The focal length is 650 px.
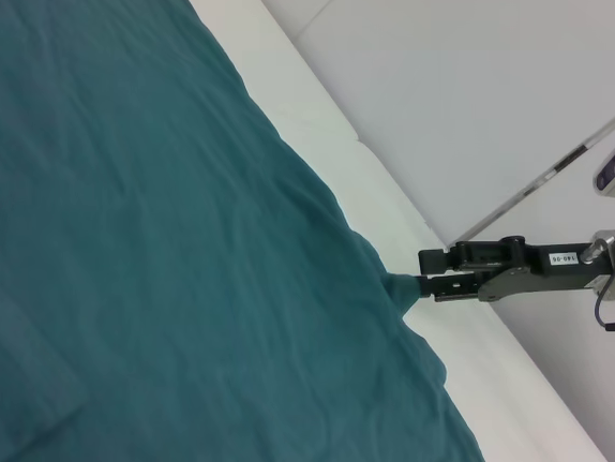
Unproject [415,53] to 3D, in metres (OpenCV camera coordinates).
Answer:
(0.139, -0.231, 0.862)

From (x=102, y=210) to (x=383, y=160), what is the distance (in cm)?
59.3

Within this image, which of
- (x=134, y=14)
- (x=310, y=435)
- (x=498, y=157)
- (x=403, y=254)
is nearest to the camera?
(x=310, y=435)

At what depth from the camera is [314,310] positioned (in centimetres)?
43.9

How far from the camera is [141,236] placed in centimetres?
34.6

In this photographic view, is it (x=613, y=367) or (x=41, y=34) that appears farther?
(x=613, y=367)

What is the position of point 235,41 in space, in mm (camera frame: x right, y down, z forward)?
(-80, -209, 725)

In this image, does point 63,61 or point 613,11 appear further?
point 613,11

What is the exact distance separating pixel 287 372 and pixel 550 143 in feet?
1.789

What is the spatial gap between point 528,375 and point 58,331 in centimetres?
59.8

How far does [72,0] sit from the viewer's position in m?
0.472

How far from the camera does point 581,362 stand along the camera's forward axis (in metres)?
0.777

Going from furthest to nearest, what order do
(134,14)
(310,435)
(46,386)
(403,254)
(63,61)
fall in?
(403,254) → (134,14) → (63,61) → (310,435) → (46,386)

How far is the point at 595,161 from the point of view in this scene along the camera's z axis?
30.05 inches

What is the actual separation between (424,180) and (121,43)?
1.566 ft

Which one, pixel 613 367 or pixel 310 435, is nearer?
pixel 310 435

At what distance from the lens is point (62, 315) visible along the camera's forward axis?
267 mm

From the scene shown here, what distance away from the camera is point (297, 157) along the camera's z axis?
1.870ft

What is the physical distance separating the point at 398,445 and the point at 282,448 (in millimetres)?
108

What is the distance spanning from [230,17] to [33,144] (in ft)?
1.630

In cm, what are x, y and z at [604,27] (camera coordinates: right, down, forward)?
(33.2, -22.8, 75.3)

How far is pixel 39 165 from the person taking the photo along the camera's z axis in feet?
1.052

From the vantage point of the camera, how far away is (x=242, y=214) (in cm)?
45.1
